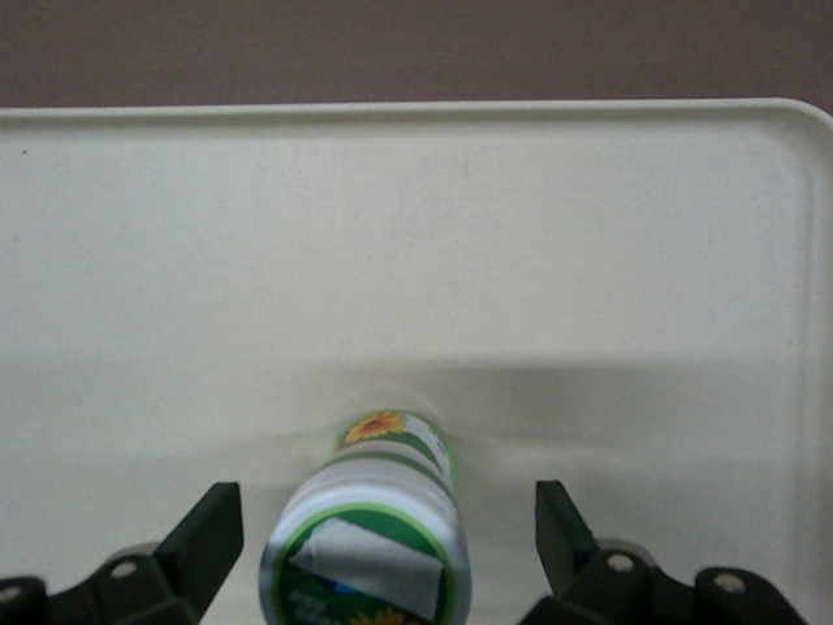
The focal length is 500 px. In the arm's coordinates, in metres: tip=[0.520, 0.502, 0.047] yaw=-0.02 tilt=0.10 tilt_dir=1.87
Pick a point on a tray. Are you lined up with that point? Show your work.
Tray: pixel (625, 261)
Spot straight below the gripper: (391, 485)
Gap right in the image ≈ 0.092 m
Gap up in the image ≈ 0.071 m
Image right, in the arm's axes = (cos(yaw), sin(yaw)) = (cos(-0.02), sin(-0.02)) = (1.000, -0.020)
Image up, in the arm's axes = (-sin(yaw), cos(yaw)) = (0.020, 1.000)
Move = gap right × image right + gap up × image up = 0.092 × (1.000, -0.020) + 0.071 × (0.020, 1.000) = (0.093, 0.069) m
Target = tip + move = (0.520, 0.502) + (0.093, 0.069) = (0.613, 0.571) m
Distance to move = √(0.093² + 0.069²) = 0.116 m
Lined up (within 0.02 m)? 0.116 ≥ 0.02, so no
